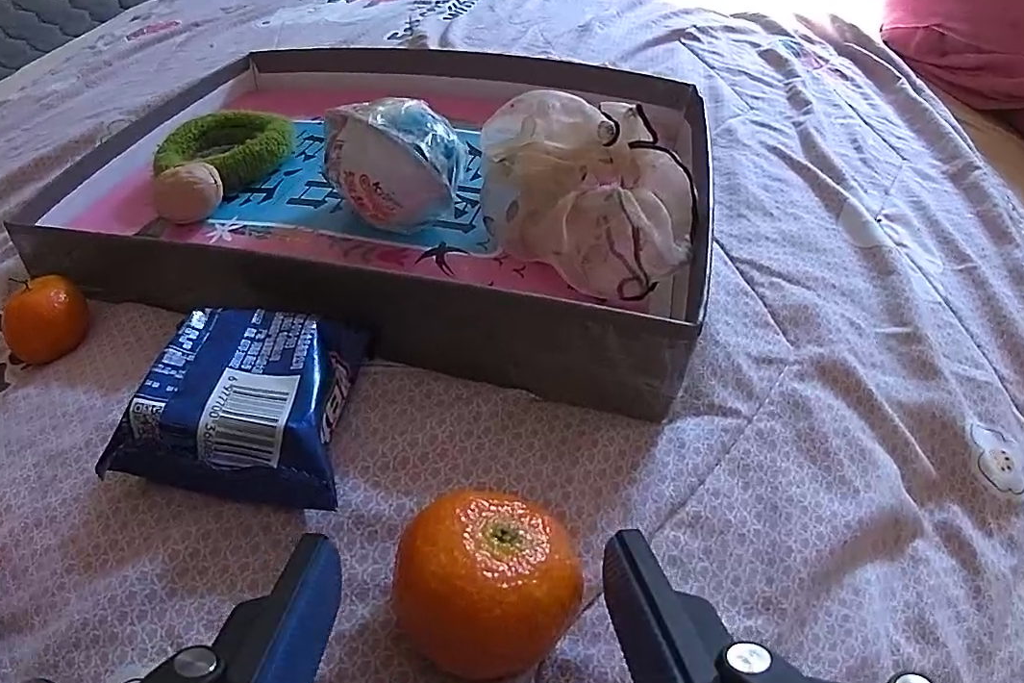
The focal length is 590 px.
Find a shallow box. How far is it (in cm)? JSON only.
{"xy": [387, 317], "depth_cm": 17.6}
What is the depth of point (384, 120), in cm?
19.2
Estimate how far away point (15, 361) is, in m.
0.189
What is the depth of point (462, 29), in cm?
43.5
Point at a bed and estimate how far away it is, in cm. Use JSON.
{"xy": [868, 317], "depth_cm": 20.2}
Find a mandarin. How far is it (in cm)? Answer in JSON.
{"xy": [488, 582], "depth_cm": 11.0}
